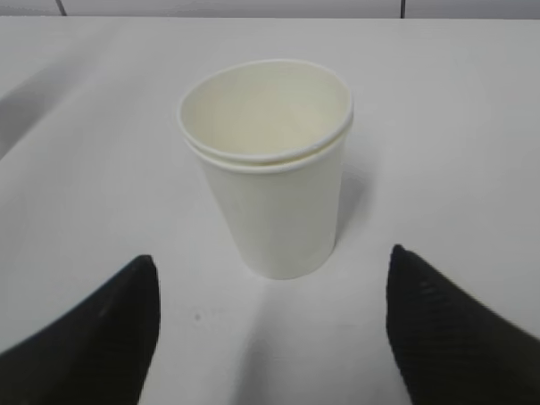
Operator: Farther one, the point at (64, 105) or the point at (154, 240)?
Robot: The point at (64, 105)
Operator: distance from camera to the point at (216, 130)? [cm]
Robot: Approx. 19.7 cm
Operator: Give the depth of the point at (354, 27) relative to the camera. [cm]
Robot: Approx. 42.2 cm
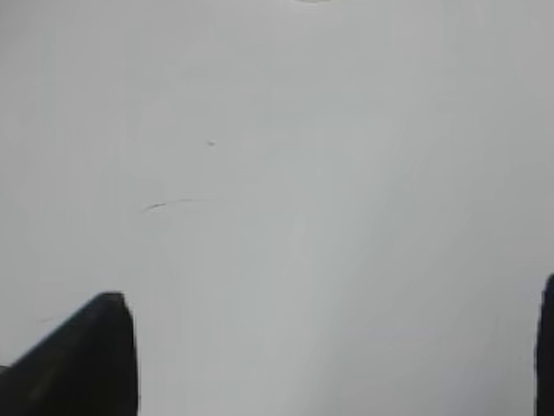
Operator: Farther one, the point at (476, 21) or the point at (215, 253)?
Robot: The point at (476, 21)
Operator: distance from camera to the point at (0, 102)? [cm]
Robot: Approx. 43.5 cm
Operator: Give the depth of the point at (479, 240) relative to the camera. [cm]
Robot: Approx. 38.2 cm
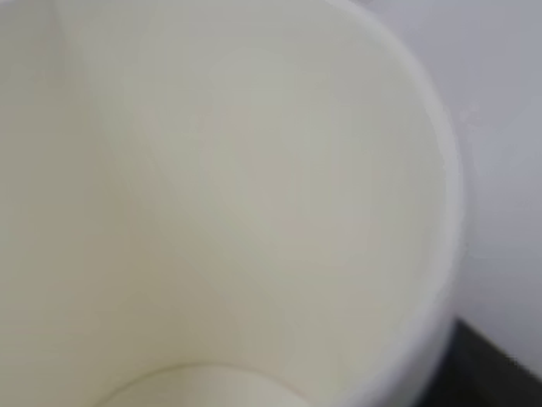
Operator: Farther one, the point at (411, 0) or the point at (494, 248)?
Robot: The point at (411, 0)
Operator: distance from camera to the point at (406, 20)? [cm]
Robot: Approx. 28.8 cm
Operator: Give the depth of the point at (423, 39) relative to the camera. [cm]
Robot: Approx. 27.7 cm
